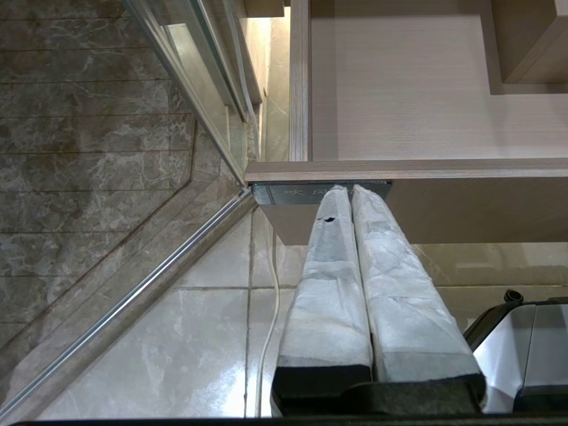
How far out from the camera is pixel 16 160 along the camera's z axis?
748mm

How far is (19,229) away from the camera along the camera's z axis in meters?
0.706

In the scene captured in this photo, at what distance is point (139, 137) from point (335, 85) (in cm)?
42.8

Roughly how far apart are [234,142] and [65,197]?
0.318 metres

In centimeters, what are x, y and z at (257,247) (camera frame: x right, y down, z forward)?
(-4.8, 6.2, 69.4)

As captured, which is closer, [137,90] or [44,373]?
[44,373]

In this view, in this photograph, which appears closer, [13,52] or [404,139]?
[404,139]

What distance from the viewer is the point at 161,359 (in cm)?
64.2

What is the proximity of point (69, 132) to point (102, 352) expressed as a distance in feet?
1.348

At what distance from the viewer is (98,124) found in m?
0.763

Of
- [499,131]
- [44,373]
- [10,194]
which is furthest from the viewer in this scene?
[10,194]

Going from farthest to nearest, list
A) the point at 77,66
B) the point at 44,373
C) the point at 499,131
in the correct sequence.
1. the point at 77,66
2. the point at 44,373
3. the point at 499,131

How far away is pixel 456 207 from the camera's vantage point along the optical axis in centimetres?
29.9

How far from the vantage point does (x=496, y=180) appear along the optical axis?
0.829ft

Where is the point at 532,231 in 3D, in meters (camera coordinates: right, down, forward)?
(0.246, 0.018, 0.361)

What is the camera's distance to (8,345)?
66.2cm

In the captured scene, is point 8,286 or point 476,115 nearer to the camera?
point 476,115

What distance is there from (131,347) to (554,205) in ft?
2.078

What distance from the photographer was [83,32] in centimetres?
82.3

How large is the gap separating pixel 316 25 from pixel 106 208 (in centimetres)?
47.6

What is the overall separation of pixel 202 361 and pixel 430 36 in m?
0.594

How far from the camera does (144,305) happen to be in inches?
25.61

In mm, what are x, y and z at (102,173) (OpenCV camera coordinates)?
(-330, -72, 729)
